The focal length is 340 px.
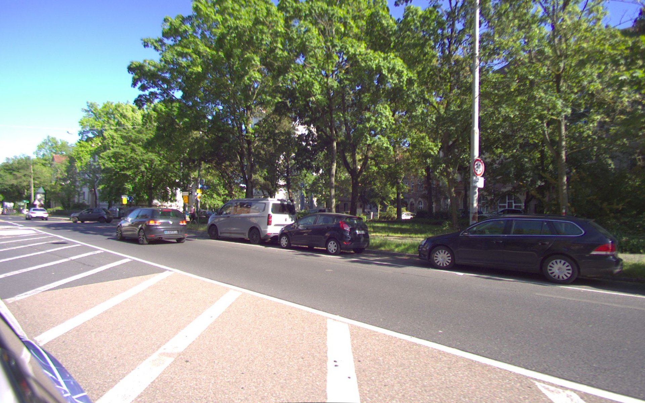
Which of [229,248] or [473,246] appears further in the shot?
[229,248]

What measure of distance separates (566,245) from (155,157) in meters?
37.2

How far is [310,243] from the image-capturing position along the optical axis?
1228 centimetres

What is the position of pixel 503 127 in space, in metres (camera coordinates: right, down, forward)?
(8.69, -3.33, 15.71)

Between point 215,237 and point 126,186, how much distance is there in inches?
1473

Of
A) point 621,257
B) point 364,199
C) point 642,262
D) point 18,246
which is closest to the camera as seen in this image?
point 621,257

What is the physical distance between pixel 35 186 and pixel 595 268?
86070mm

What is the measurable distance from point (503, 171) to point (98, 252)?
16.9m

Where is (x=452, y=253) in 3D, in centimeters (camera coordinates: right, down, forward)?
(356, 137, 881)

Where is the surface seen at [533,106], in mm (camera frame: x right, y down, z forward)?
(6968, -2926, 10804)

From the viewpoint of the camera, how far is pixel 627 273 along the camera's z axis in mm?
7912

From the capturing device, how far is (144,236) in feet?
42.8

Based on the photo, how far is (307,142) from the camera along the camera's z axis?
26823 millimetres

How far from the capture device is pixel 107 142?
1840 inches

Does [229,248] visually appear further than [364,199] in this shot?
No

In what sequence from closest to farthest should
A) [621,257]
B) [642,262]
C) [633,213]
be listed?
[621,257] → [642,262] → [633,213]

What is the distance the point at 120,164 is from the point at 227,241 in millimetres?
29641

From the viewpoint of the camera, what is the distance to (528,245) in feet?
25.0

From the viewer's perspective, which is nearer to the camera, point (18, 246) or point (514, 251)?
point (514, 251)

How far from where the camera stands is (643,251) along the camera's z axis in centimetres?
859

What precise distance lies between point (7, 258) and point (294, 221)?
8.55 m

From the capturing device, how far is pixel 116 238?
14954 mm

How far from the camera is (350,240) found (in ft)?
37.3
